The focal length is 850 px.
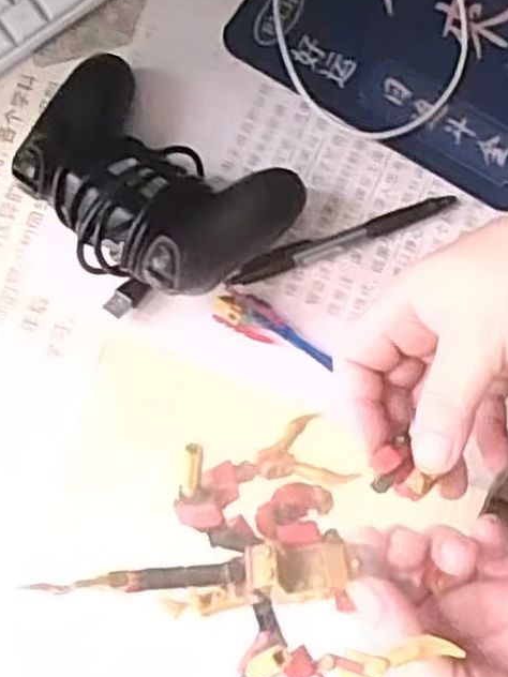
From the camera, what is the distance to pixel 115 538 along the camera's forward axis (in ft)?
1.667

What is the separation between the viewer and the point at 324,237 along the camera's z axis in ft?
1.620

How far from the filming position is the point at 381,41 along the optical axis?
518 mm

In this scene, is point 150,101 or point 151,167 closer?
point 151,167

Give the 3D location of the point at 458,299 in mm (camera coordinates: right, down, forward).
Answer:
(79, -15, 327)

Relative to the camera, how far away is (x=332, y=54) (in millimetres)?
514

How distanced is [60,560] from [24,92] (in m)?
0.280

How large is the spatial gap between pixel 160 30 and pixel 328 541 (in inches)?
13.16

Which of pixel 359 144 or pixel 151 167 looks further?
pixel 359 144

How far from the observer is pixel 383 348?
355mm

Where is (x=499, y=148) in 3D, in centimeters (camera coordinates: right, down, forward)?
(14.8, -11.4, 50.5)

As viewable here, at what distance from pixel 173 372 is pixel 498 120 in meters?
0.246

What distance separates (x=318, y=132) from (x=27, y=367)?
0.221 meters

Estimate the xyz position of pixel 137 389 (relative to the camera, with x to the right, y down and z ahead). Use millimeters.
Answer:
(-67, 29, 493)

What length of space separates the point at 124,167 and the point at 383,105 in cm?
16.5

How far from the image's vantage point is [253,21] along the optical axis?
0.519 meters

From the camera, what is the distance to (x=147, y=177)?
0.452 metres

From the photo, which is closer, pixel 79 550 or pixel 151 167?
pixel 151 167

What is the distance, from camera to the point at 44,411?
1.654 ft

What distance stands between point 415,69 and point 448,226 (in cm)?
10.2

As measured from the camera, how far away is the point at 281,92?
512mm
